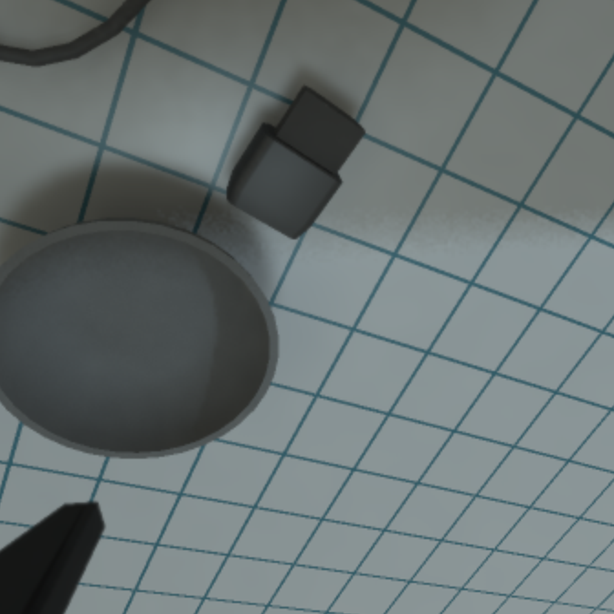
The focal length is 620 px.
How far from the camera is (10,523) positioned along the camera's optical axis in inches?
10.69

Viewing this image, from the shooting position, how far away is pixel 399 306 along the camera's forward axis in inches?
9.37

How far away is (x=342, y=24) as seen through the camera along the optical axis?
0.601 feet

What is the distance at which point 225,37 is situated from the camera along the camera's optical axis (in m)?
0.182

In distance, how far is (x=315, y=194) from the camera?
19.3cm

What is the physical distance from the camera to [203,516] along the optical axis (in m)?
0.285

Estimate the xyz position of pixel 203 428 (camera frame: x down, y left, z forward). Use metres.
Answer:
(0.044, 0.037, 0.228)

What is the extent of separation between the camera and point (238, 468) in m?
0.272

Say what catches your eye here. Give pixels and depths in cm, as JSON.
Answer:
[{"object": "plug", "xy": [295, 165], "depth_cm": 18.8}, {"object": "bowl", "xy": [127, 338], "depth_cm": 22.6}]

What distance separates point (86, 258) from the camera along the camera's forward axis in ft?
0.677
